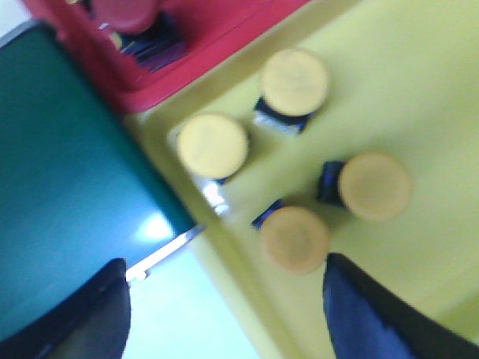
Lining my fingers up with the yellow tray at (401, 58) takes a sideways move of 127 mm to the right.
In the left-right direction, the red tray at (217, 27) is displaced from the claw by 7 mm to the left.
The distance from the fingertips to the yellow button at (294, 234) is 102 mm.
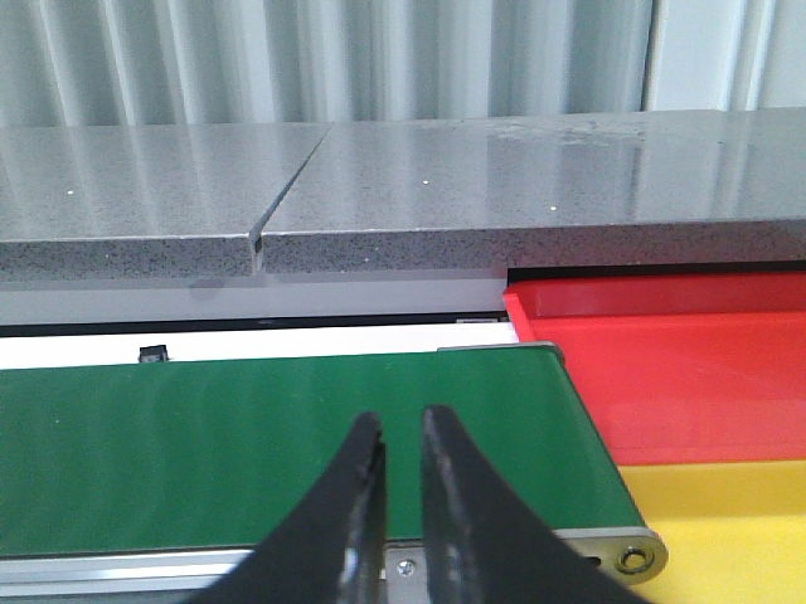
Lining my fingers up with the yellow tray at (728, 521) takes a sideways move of 174 mm to the right.
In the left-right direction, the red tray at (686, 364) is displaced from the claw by 219 mm to the right.
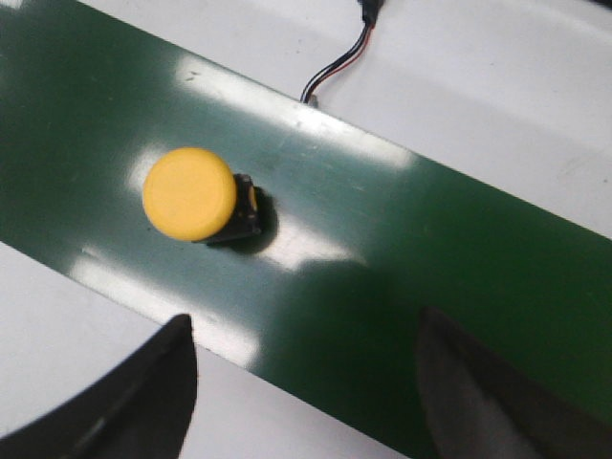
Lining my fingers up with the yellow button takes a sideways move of 46 mm to the left.
